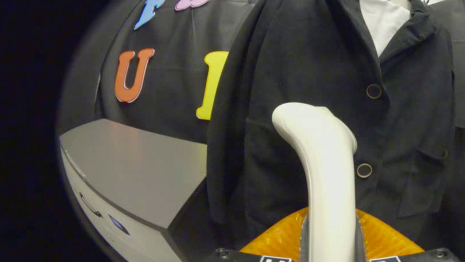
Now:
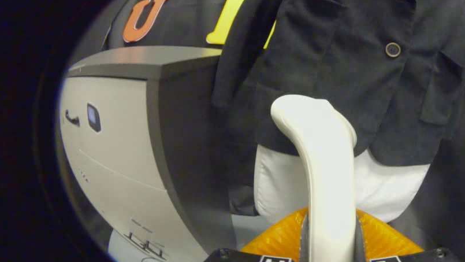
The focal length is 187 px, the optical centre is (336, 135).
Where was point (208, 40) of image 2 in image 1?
[198, 115]
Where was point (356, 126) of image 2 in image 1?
hidden
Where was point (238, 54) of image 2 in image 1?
[220, 175]
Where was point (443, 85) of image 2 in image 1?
[424, 178]
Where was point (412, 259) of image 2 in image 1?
on the gripper
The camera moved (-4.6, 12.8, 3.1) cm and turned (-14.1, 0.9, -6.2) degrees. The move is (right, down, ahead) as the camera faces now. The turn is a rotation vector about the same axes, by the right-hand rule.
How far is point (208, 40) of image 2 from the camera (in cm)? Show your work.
In image 1: (198, 115)
Lens distortion: too large to triangulate
Depth by eye ≈ 48.2 cm
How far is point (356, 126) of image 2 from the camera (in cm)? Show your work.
In image 1: hidden, so can't triangulate
Depth by eye ≈ 24.3 cm
